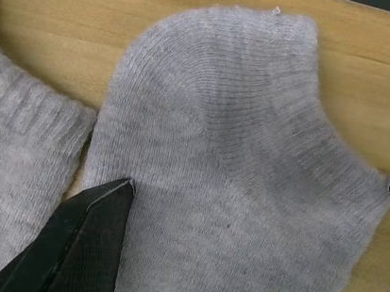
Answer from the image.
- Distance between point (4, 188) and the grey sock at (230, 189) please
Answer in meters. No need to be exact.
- About 0.06m
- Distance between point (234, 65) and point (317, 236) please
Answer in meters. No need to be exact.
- About 0.05m
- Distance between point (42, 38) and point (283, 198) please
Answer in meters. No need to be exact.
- About 0.08m
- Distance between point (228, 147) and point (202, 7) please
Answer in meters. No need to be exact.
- About 0.04m
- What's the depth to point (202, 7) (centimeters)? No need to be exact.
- About 10cm
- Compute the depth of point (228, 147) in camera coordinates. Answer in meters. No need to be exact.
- About 0.10m
